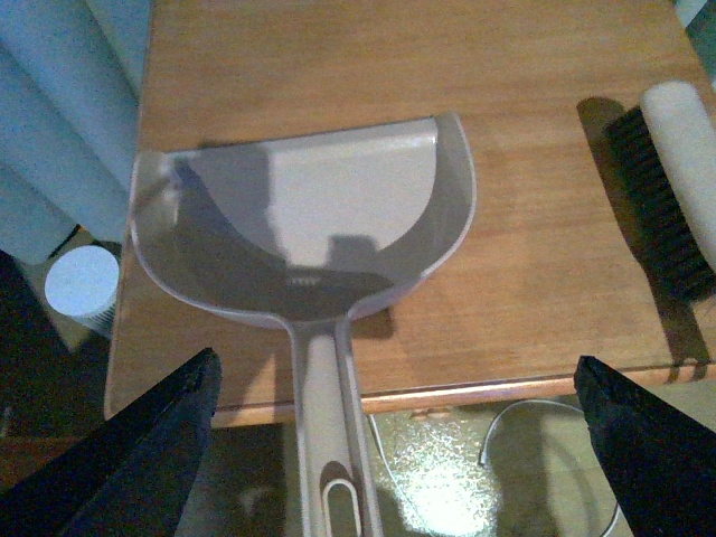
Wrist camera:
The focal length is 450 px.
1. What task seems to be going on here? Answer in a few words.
Tidying up or sweeping a table
2. For the empty dustpan at (x=303, y=224), what's the left/right correction for the gripper? Answer in a sentence.
It's 0.05m left.
3. Along the gripper's pointing direction, would the empty dustpan at (x=303, y=224) lie beyond a 0.4m advance? (Y/N)
N
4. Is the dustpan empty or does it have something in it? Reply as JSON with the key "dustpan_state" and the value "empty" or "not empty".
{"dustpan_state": "empty"}
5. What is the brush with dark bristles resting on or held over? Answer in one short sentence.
The brush is on or just above the wooden tabletop.
